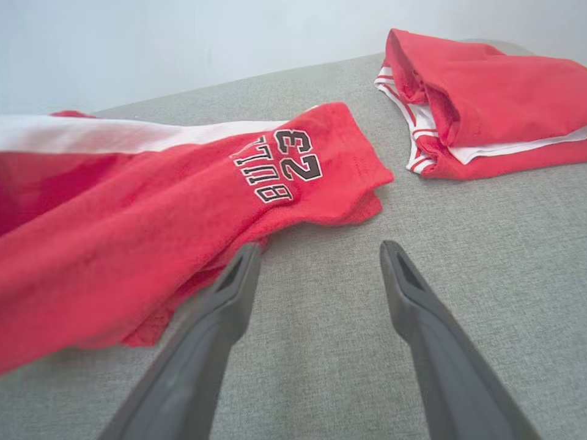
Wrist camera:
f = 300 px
Query: what is the distance from camera to the spot at pixel 340,133 minus the distance to the garment at 92,244
Reply in plain English.
Result: The spot at pixel 340,133 is farther by 6.7 cm.
Query: what is the distance from camera to the spot at pixel 369,114 minus the distance to the spot at pixel 129,196
Reply in plain English.
Result: The spot at pixel 369,114 is farther by 9.1 cm.
Query: what is the distance from camera to the spot at pixel 206,179 minus the distance to the spot at pixel 548,363
Reply in plain English.
Result: The spot at pixel 206,179 is farther by 5.8 cm.
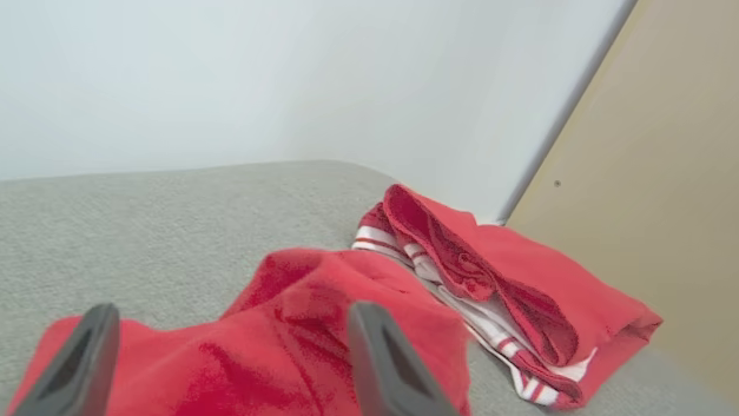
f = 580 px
Query: what is the distance from camera to the spot at pixel 639,228 minus the distance to the spot at pixel 283,10
Reply in plain English.
Result: The spot at pixel 639,228 is farther by 62.9 cm.
Query: what is the distance from camera to the spot at pixel 573,41 minus the distance to the spot at pixel 205,84
Reply in plain English.
Result: The spot at pixel 573,41 is farther by 61.0 cm.
Query: what is the distance from camera to the spot at pixel 562,106 minus the distance to the spot at pixel 170,12
Reply in plain English.
Result: The spot at pixel 562,106 is farther by 79.0 cm.
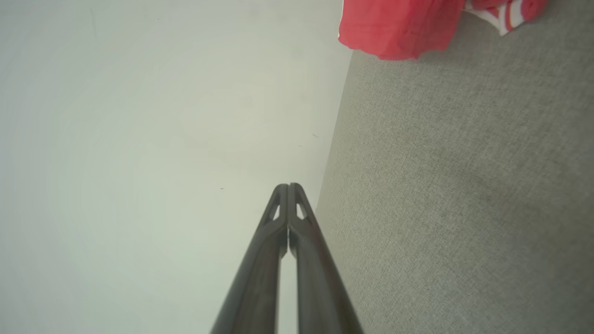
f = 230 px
Query: what is the distance from camera to the spot at pixel 46,274 minus the distance to the spot at pixel 54,123
Reply in plain English.
Result: The spot at pixel 46,274 is farther by 7.7 cm.
